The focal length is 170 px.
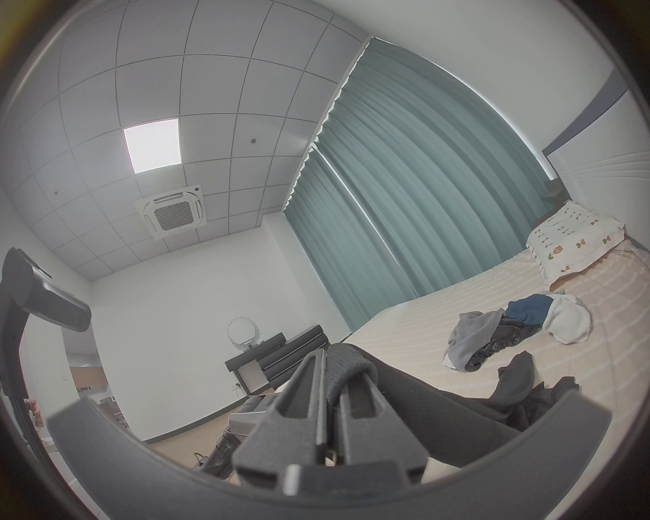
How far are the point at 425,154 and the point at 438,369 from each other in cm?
168.1

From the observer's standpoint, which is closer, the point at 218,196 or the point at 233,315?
the point at 218,196

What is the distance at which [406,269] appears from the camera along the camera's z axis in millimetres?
1893

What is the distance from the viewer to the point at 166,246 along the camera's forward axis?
2429 mm

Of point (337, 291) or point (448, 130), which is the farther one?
point (337, 291)

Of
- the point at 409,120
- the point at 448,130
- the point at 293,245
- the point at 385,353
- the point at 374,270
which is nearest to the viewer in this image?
the point at 385,353

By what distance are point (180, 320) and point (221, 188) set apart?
2.24 m

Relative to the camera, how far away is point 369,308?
2.54 meters

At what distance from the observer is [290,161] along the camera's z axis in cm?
247.4

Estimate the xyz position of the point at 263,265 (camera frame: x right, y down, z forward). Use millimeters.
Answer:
(-1186, 98, 3316)

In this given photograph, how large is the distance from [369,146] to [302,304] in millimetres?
2693

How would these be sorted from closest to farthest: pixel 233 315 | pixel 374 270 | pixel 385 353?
1. pixel 385 353
2. pixel 374 270
3. pixel 233 315

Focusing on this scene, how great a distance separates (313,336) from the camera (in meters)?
2.85

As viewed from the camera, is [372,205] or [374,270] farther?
[374,270]

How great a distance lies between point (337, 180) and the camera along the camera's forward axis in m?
2.25

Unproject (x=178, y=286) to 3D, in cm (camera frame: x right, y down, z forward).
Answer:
(-255.9, 46.1, 251.3)

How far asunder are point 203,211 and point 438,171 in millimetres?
3086

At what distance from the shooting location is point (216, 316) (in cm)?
262.2

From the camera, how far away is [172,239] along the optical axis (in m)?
2.41

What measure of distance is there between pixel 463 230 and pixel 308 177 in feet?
7.53

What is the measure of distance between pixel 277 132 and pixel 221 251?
92.51 inches

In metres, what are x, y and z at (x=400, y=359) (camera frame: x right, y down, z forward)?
(0.378, 0.492, 0.761)

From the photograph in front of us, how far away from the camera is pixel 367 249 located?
7.375 feet
